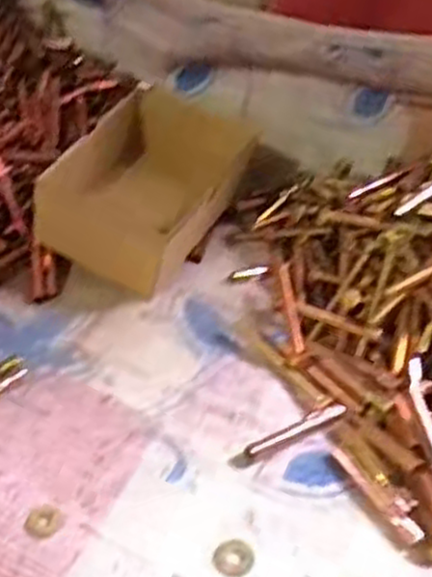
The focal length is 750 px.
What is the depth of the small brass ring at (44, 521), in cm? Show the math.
Endpoints: (24, 521), (64, 521)
Real size ~ 2.6 cm
Apparent size = 64 - 24 = 40 px
Distance = focal length * real size / apparent size = 750 * 2.6 / 40 = 48.8 cm
